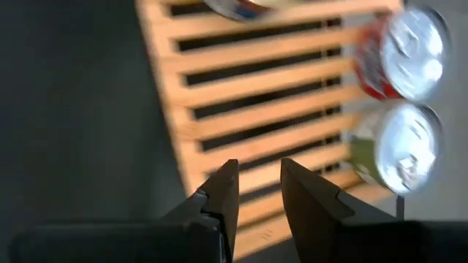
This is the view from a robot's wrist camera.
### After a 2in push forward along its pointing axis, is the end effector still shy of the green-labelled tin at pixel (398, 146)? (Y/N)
Y

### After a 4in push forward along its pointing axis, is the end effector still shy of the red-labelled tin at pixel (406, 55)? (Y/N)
Y

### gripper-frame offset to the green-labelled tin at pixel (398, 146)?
right 142mm, down 33mm, forward 102mm

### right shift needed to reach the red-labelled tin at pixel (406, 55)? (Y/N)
Y

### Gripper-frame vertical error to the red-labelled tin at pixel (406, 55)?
up 46mm

